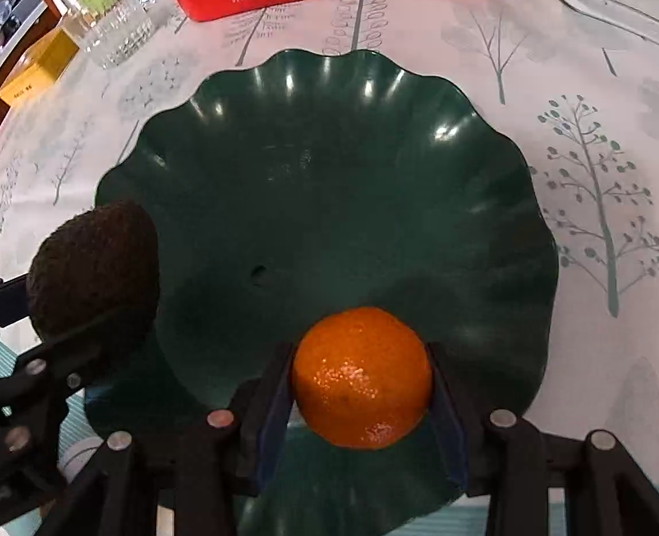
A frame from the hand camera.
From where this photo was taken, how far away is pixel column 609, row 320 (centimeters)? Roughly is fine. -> roughly 12 centimeters
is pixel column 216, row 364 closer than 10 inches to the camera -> yep
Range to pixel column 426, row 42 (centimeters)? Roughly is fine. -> roughly 19 centimeters
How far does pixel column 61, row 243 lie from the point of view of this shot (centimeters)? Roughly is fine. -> roughly 10 centimeters
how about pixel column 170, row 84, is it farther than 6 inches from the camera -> yep
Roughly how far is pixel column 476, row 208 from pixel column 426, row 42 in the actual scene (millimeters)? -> roughly 135 millimeters
